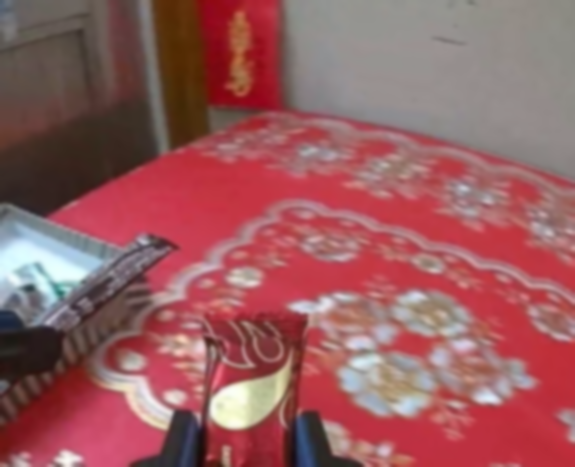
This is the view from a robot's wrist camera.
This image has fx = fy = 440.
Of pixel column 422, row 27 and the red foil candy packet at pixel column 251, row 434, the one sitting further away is pixel column 422, row 27.
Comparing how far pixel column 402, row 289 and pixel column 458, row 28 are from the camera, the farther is pixel column 458, row 28.
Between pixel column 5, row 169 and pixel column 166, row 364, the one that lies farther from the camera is pixel column 5, row 169.
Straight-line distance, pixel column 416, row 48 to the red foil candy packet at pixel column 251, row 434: 64 cm.
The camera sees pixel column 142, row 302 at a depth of 31 cm.
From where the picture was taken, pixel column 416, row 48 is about 61 cm away.
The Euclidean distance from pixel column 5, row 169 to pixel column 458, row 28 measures 71 cm.
